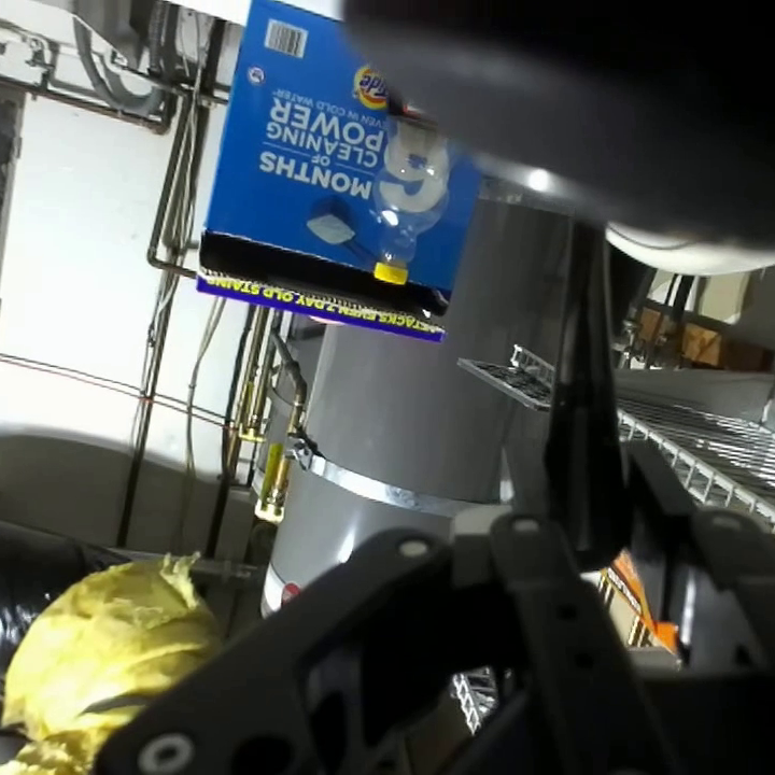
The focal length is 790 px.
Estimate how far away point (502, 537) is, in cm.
12.5
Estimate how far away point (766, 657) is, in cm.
9.2
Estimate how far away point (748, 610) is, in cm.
9.8
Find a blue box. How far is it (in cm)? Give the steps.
Pixel: (344, 184)
Opposite edges: (221, 142), (476, 198)
Apparent size = sqrt((476 - 221)**2 + (198 - 142)**2) = 261 px
True size ~ 29.0 cm
Depth = focal length * true size / apparent size = 790 * 29.0 / 261 = 87.8 cm
